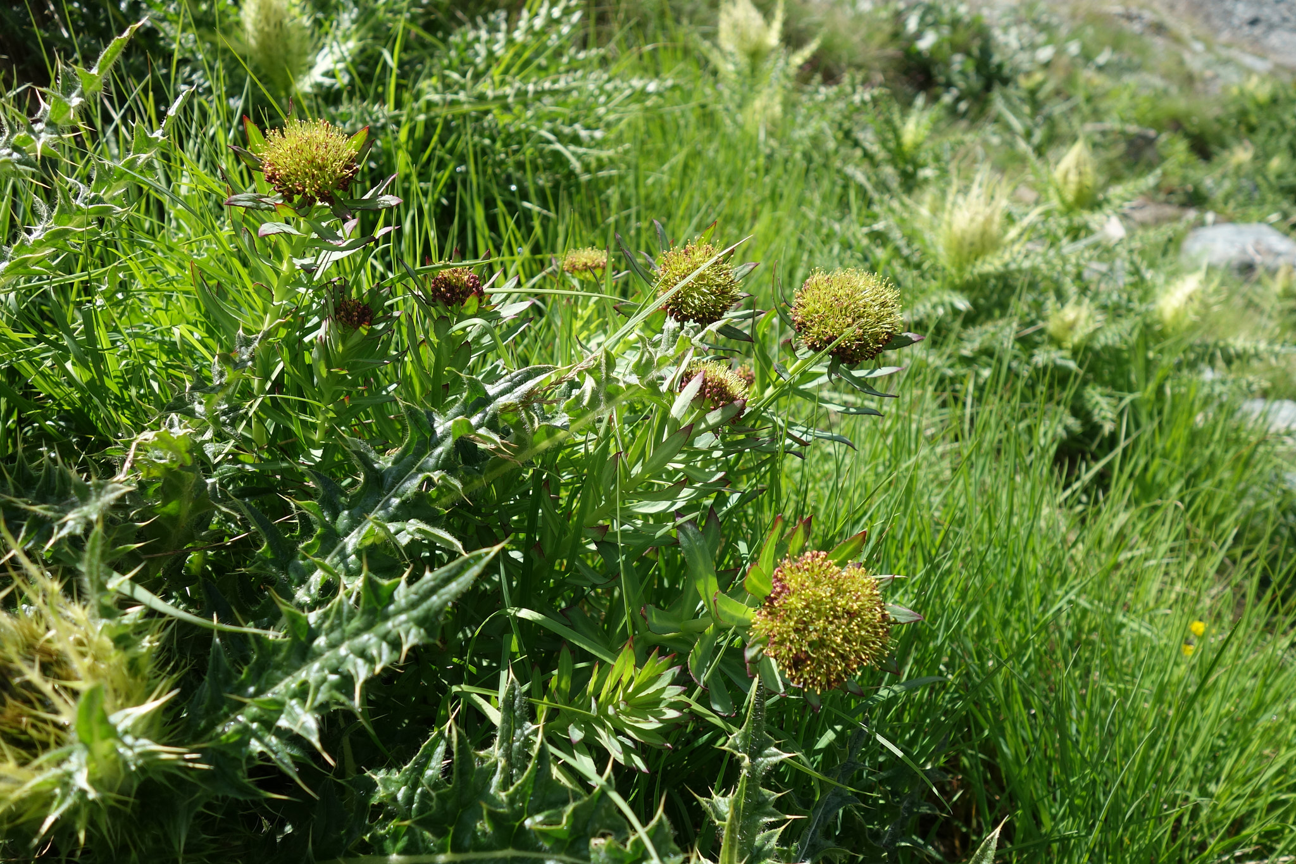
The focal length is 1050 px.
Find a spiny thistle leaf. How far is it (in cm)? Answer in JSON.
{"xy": [328, 661], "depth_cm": 32.2}
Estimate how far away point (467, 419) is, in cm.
36.7
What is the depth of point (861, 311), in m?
0.383
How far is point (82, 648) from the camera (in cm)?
29.8
